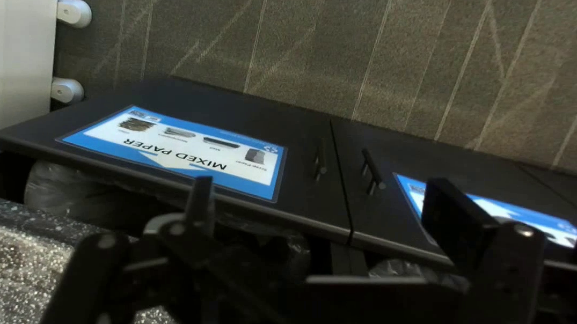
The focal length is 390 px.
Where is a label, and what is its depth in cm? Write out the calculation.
Pixel: (142, 137)
Opposite edges: (97, 123), (279, 174)
Size in the image = √((279 - 97)² + (174 - 123)²) = 189 px
Actual size ≈ 27.6 cm
Depth = focal length × actual size / size in the image = 390 × 27.6 / 189 = 57.0 cm
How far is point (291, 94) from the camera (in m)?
1.093
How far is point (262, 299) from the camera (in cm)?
8.0
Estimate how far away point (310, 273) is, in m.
0.488
